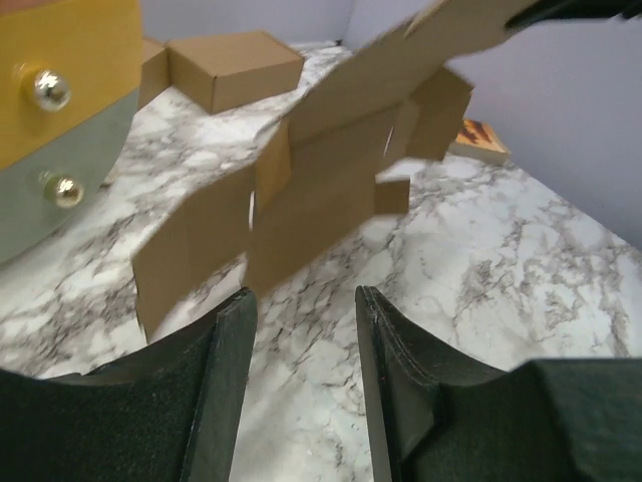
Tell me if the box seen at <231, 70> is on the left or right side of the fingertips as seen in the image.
left
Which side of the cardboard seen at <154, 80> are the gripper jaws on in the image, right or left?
right
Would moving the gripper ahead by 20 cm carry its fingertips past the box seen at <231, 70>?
no
